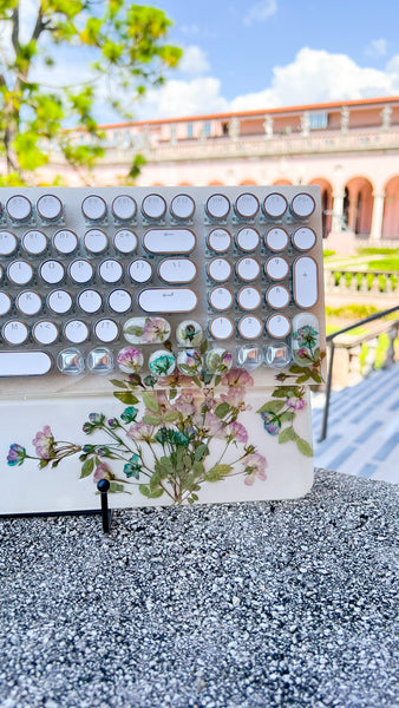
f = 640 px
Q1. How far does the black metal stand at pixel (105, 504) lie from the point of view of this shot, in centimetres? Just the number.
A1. 41.9

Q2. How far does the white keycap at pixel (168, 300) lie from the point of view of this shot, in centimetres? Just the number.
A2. 42.2

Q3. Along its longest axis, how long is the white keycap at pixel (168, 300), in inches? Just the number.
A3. 1.5

